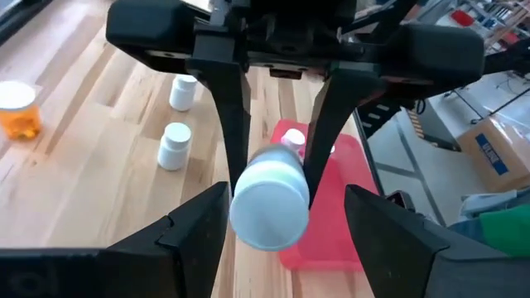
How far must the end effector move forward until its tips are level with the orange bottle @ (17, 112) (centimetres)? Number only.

21.3

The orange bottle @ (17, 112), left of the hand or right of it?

left

